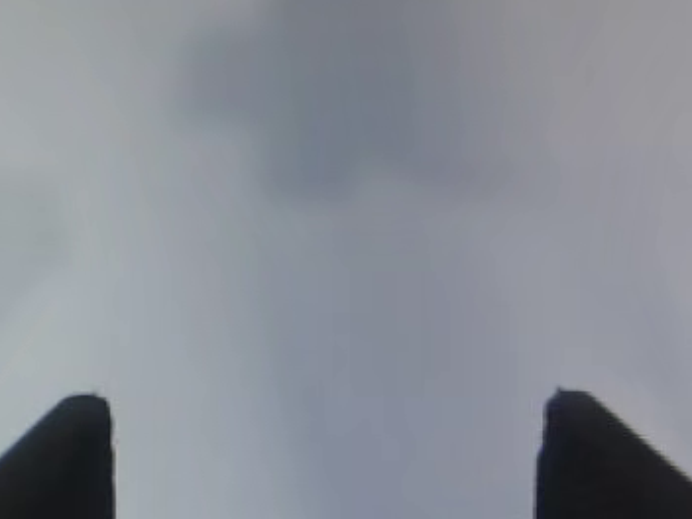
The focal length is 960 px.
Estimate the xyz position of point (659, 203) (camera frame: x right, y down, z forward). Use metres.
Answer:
(0.081, -0.015, 0.254)

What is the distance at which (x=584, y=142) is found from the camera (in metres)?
0.25

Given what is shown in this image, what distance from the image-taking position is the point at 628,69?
25.1cm

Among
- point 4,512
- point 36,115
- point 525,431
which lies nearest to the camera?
point 4,512

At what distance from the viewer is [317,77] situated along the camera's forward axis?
23.6 centimetres

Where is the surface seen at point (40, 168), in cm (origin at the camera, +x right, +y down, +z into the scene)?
(-7.2, -2.1, 22.5)

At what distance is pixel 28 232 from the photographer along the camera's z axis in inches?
8.84

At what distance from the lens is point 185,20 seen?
0.754 ft

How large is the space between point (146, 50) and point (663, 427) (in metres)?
0.16

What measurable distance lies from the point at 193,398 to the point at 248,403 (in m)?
0.01

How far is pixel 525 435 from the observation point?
9.80 inches

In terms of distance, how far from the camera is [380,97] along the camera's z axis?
239mm

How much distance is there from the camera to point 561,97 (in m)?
0.25

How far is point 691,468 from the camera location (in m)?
0.26

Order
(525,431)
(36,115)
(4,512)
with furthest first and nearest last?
(525,431), (36,115), (4,512)

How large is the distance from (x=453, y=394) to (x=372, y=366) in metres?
0.02

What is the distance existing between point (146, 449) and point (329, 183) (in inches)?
3.04

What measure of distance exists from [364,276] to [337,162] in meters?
0.03

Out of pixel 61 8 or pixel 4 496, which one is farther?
pixel 61 8

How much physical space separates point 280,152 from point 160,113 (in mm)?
30

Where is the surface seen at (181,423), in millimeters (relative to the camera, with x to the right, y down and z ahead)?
(-39, 39, 233)

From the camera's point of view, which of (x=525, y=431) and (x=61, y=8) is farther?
(x=525, y=431)
